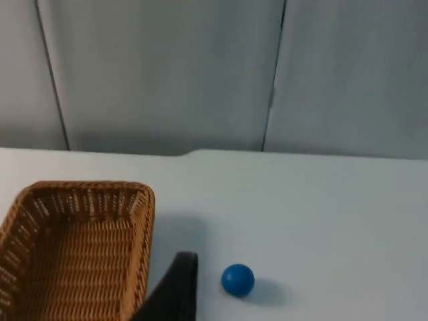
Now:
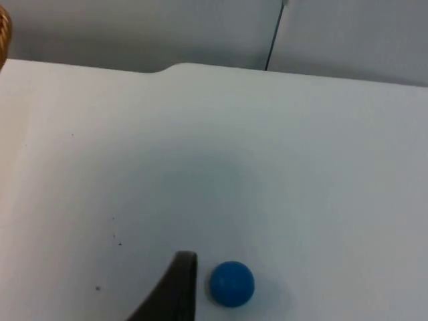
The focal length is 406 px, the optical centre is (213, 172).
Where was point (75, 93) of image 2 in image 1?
[124, 167]
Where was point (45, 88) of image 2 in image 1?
[102, 164]
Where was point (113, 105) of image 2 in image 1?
[150, 174]
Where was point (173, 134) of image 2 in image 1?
[193, 191]
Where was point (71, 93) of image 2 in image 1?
[121, 167]
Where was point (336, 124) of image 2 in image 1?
[315, 184]
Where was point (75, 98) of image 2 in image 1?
[124, 170]
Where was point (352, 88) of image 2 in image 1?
[326, 162]
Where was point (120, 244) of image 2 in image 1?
[155, 260]
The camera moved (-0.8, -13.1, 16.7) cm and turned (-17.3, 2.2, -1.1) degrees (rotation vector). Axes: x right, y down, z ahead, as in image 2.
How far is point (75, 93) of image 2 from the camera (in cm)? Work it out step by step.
Same point in image 1: (124, 167)
Lens distortion: small
Without the rotation = (124, 167) rotated by (17.3, -2.2, 1.1) degrees = (104, 37)
Disparity in y = 37 - 93 = -56 px
Pixels from centre = 37 - 172 = -135 px
Depth = (focal length · move down - pixels from centre · move ahead) / disparity = (406 · (-13.1) - (-135) · 16.7) / (-56) = (-5318.6 - (-2254.5)) / (-56) = -3064.1 / (-56) = 54.7 cm
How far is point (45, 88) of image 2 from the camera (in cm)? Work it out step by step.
Same point in image 1: (102, 164)
Lens distortion: small
Without the rotation = (102, 164) rotated by (17.3, -2.2, 1.1) degrees = (80, 33)
Disparity in y = 33 - 88 = -55 px
Pixels from centre = 33 - 172 = -139 px
Depth = (focal length · move down - pixels from centre · move ahead) / disparity = (406 · (-13.1) - (-139) · 16.7) / (-55) = (-5318.6 - (-2321.3)) / (-55) = -2997.3 / (-55) = 54.5 cm
